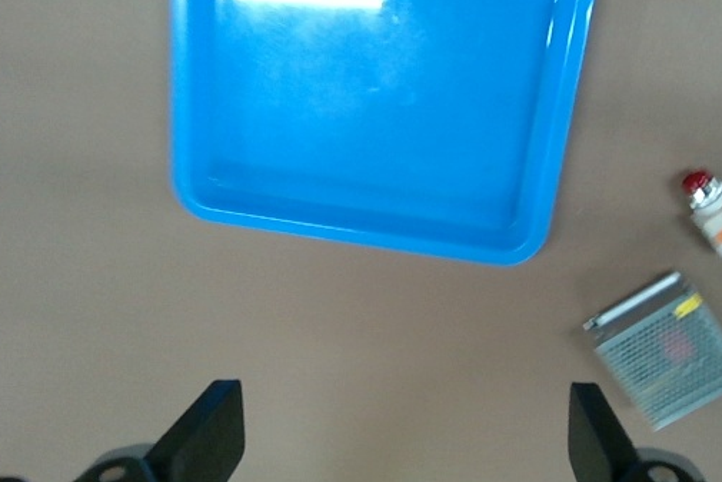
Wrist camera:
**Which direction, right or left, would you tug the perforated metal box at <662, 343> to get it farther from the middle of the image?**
right

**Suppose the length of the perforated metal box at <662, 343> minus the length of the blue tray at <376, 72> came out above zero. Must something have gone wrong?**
yes

